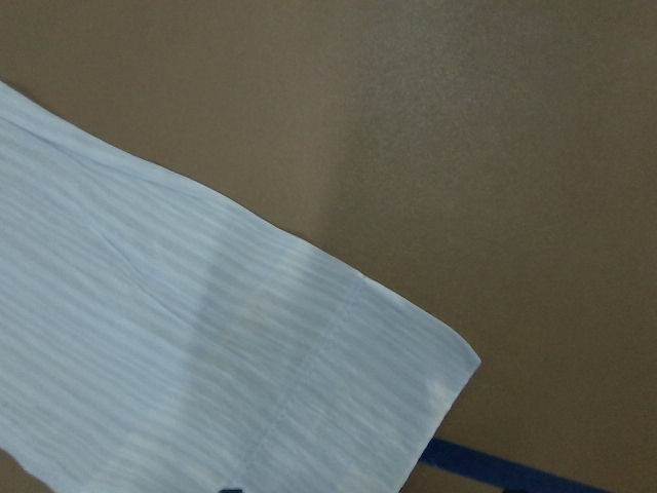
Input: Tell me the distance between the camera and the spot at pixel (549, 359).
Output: 17.0 centimeters.
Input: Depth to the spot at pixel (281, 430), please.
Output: 17.1 centimeters.
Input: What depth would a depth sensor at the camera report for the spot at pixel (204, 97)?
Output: 18.4 centimeters.
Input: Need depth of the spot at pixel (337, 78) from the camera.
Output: 18.2 centimeters.
